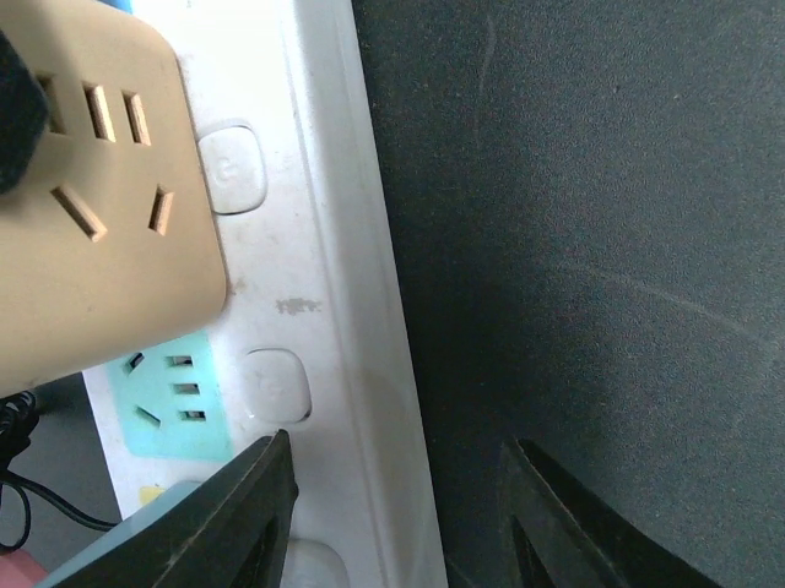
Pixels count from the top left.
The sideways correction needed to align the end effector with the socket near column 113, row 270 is 4.3 centimetres left.
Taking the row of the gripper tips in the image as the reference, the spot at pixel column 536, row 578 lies below it.
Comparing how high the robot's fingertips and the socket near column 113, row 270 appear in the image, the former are lower.
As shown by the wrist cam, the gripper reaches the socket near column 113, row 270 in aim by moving up.
